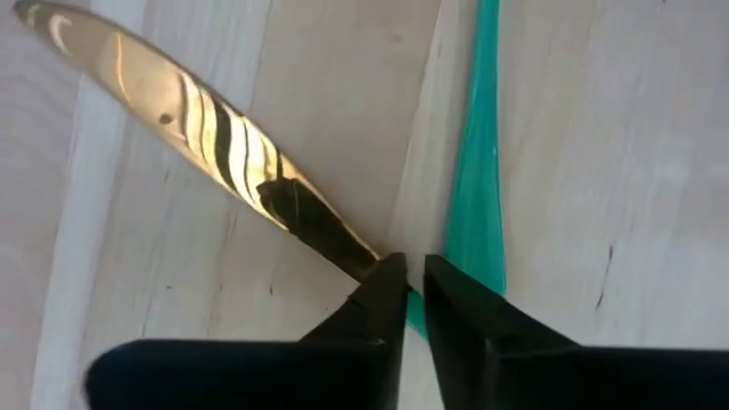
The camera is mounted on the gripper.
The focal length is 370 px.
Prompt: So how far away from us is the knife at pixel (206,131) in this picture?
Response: 103 millimeters.

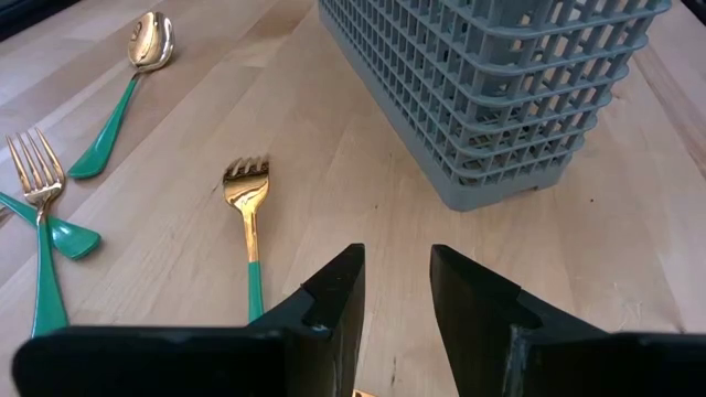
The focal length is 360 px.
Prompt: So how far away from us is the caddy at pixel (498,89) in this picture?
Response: 158 millimeters.

